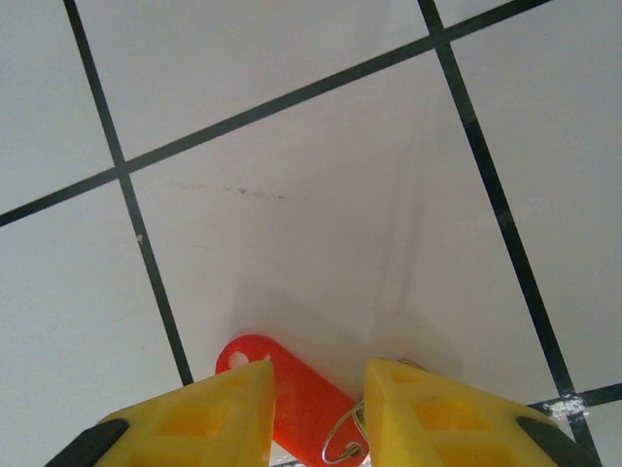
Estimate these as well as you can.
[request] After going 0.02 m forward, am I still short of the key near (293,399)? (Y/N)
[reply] N.
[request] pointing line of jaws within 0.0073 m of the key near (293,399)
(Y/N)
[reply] N.
